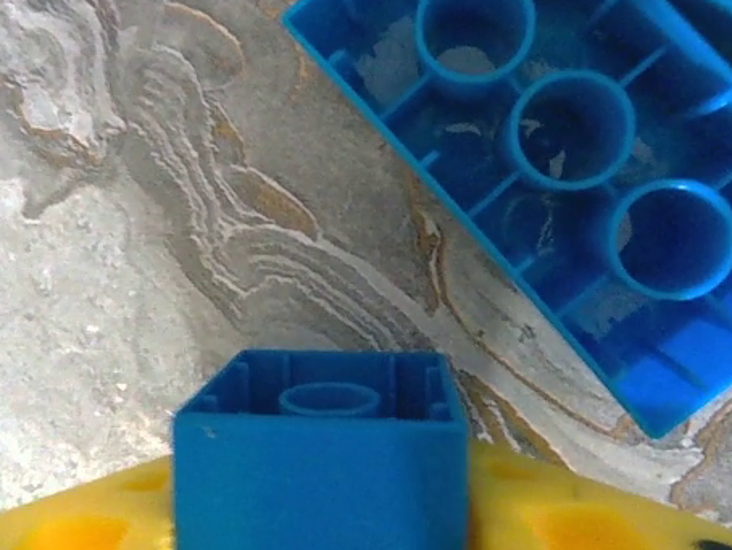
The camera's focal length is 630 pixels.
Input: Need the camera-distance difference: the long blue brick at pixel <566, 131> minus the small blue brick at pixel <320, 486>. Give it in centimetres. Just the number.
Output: 2.0
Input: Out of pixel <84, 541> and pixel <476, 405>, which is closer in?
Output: pixel <84, 541>
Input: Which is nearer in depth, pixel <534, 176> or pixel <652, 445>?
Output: pixel <534, 176>
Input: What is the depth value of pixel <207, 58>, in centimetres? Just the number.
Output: 9.6
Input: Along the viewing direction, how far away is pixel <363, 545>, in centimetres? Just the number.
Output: 6.7
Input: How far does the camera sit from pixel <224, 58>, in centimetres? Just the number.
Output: 9.6
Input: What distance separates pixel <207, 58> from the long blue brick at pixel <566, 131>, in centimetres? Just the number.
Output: 5.5
